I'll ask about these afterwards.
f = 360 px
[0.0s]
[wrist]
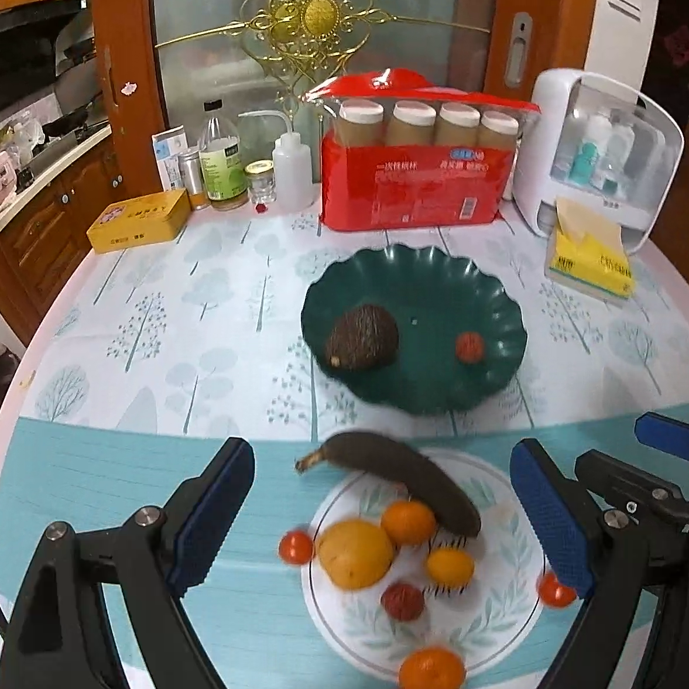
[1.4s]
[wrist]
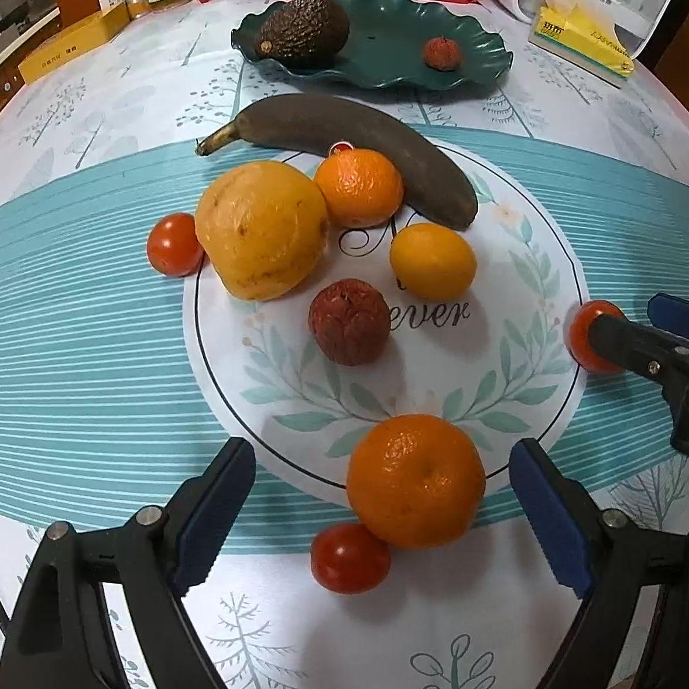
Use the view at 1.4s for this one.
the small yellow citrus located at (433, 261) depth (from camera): 13.7 cm.
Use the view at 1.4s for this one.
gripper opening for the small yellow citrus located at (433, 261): 3.7 cm.
